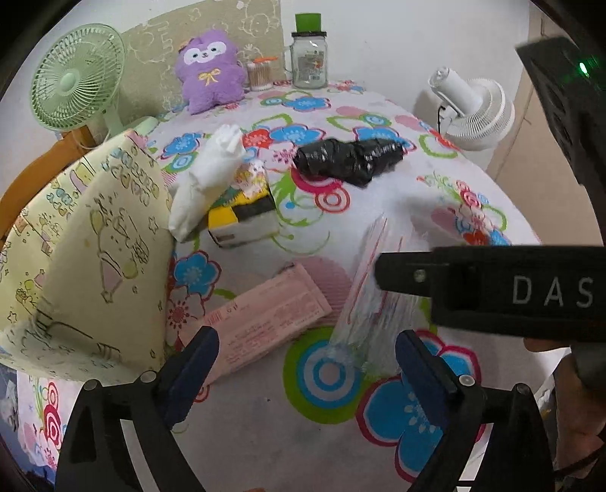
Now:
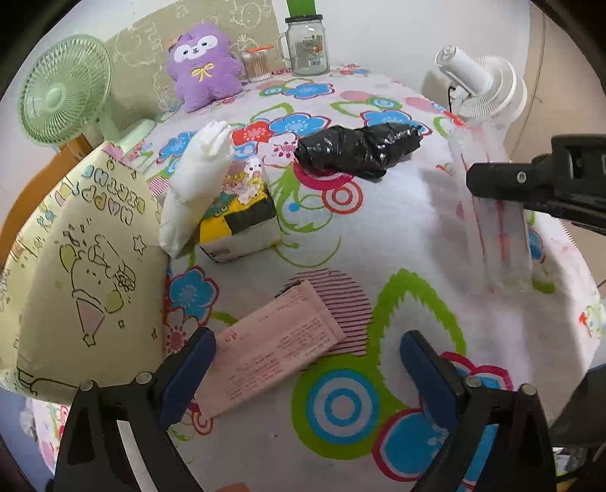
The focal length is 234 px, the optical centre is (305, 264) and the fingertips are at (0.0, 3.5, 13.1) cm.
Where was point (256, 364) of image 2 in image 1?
[254, 332]
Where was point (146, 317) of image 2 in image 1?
[154, 289]
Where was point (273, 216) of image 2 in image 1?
[274, 210]
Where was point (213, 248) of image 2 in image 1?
[220, 233]
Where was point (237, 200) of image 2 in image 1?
[243, 194]
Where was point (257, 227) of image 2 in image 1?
[260, 217]
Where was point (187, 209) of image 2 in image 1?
[202, 197]
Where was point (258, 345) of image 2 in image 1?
[257, 315]
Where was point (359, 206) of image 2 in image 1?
[346, 207]
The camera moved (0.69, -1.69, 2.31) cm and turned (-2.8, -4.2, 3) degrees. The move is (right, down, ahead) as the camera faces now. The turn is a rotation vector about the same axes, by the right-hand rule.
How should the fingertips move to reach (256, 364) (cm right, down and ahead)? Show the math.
Same point in image 1: (254, 332)
Lens distortion: too large to triangulate
Depth by eye ≈ 10.9 cm
Right of the camera ≈ -2.5 cm
Down from the camera ≈ 5.1 cm
Offset = (right, down, depth) − fingertips = (-2.5, 5.1, 10.9) − (0.0, 3.5, 13.1) = (-2.5, 1.6, -2.2) cm
Between the fingers? maybe
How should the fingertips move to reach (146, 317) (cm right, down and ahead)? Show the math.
Same point in image 1: (154, 289)
Lens distortion: too large to triangulate
Depth by eye ≈ 11.4 cm
Right of the camera ≈ -9.6 cm
Down from the camera ≈ 3.2 cm
Offset = (right, down, depth) − fingertips = (-9.6, 3.2, 11.4) − (0.0, 3.5, 13.1) = (-9.6, -0.3, -1.7) cm
Between the fingers? no
